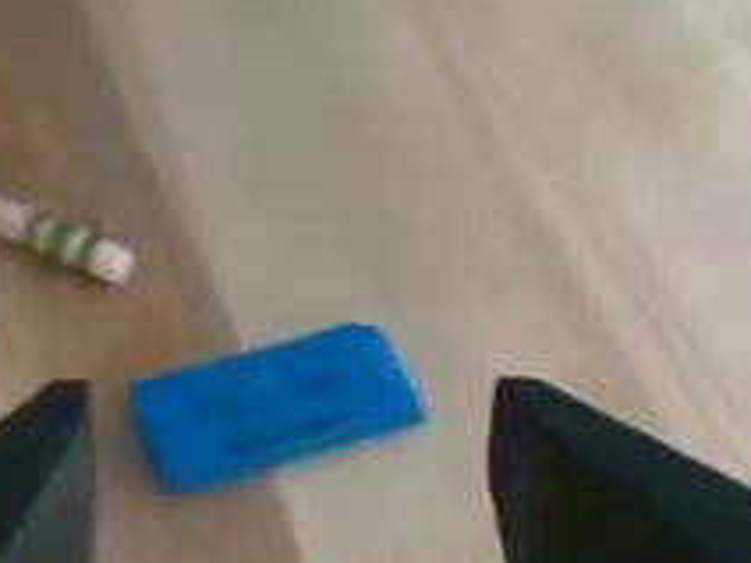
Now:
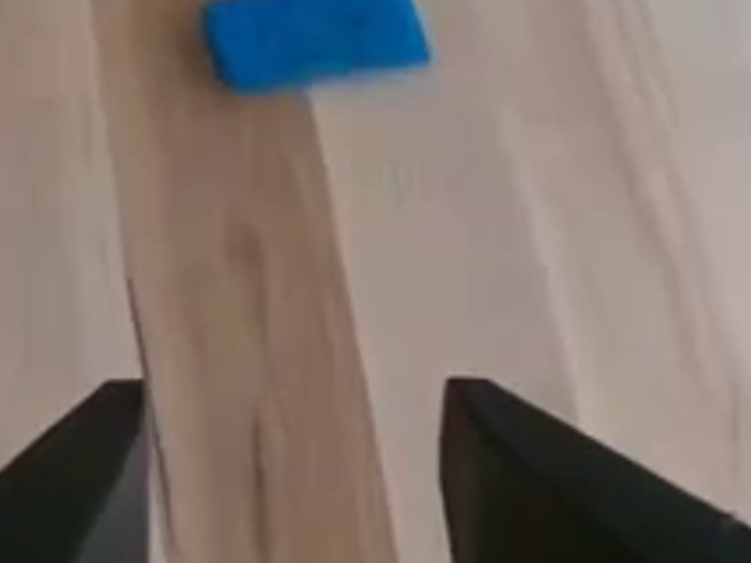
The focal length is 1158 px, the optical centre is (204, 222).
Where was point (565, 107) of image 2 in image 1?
hidden
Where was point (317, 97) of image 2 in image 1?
[285, 481]
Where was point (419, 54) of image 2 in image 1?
[409, 411]
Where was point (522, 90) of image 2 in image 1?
hidden
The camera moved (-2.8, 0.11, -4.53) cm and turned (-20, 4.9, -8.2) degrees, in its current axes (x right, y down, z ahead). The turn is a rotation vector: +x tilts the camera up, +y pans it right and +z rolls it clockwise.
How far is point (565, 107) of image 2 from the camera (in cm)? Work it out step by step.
Same point in image 1: hidden, so can't triangulate
Depth ≈ 25.4 cm
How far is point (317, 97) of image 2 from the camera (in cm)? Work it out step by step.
Same point in image 1: (285, 481)
Lens distortion: small
Without the rotation = (285, 481) rotated by (20, -4.9, 8.2) degrees = (176, 74)
Parallax in x = 176 - 317 = -141 px
Pixels from centre = 176 - 204 = -28 px
Depth = (focal length × move right - pixels from centre × move ahead) / parallax = (1158 × (-2.8) - (-28) × (-4.53)) / (-141) = (-3242.4 - 126.84) / (-141) = -3369.24 / (-141) = 23.9 cm
